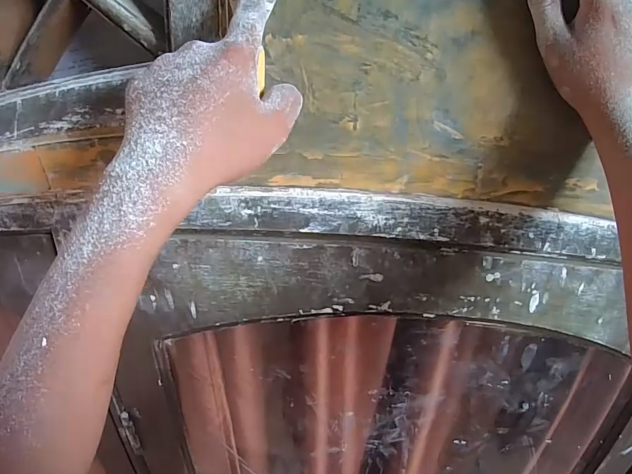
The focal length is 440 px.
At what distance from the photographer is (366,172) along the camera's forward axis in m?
0.327

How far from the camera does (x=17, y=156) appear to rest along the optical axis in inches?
13.48

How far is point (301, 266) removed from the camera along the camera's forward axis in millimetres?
379

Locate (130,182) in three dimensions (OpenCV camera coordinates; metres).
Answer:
(-0.097, -0.031, 0.215)

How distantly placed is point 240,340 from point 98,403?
49.7 centimetres

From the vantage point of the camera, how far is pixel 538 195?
316mm

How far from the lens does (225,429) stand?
75.2 cm

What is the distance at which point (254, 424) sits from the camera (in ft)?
2.623

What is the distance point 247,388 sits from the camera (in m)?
0.759

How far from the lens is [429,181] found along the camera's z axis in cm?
32.1

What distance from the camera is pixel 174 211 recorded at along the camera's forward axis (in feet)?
0.734

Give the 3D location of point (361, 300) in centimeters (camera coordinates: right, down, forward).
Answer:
(4.1, 5.6, 38.4)

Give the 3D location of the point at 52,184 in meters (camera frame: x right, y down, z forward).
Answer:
(-0.243, -0.057, 0.352)
